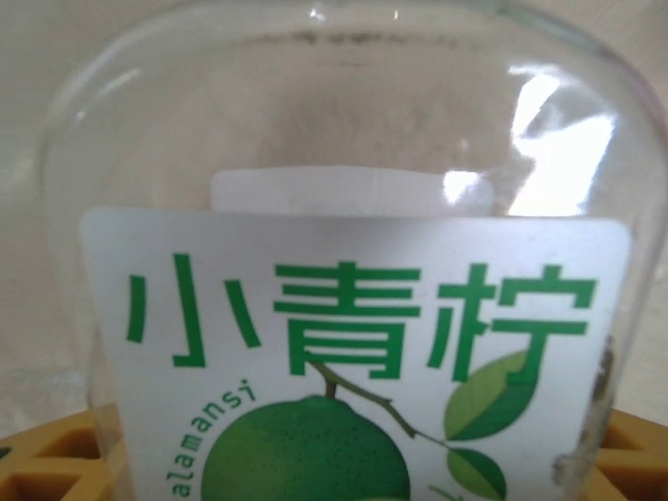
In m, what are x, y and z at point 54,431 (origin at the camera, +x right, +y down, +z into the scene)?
(-0.046, 0.030, 0.067)

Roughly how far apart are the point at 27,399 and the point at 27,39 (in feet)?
0.416

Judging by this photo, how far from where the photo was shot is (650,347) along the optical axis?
126 millimetres

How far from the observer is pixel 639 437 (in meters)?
0.062

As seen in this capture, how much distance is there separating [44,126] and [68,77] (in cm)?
1.8

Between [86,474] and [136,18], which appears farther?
[136,18]

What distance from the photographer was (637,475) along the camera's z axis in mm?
54

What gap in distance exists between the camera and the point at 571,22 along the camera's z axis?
0.107 m

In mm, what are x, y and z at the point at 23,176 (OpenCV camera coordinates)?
(-100, -23, 132)

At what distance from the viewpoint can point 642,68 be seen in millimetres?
108

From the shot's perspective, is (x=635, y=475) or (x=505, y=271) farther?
(x=635, y=475)

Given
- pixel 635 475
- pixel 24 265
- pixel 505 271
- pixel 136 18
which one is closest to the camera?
pixel 505 271

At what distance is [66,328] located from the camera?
5.66 inches

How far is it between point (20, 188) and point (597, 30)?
0.180 meters

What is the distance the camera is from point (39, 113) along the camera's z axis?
12.6 centimetres

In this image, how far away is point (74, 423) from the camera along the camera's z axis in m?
0.069

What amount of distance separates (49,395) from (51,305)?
0.122 feet

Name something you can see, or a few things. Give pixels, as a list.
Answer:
- clear calamansi bottle (344, 312)
